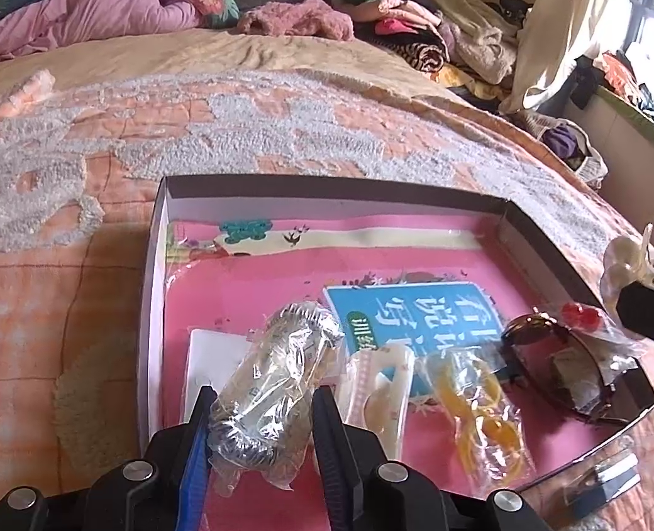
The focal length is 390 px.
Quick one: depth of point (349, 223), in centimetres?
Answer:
Depth: 29.4 centimetres.
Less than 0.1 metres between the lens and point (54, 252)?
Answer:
No.
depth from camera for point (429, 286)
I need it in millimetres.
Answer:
It's roughly 260 millimetres from the lens.
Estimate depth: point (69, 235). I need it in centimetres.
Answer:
The camera is 22.3 centimetres from point (69, 235).
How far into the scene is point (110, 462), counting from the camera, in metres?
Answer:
0.127 metres, roughly.
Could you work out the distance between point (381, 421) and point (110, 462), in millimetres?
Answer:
Roughly 115 millimetres in a straight line.
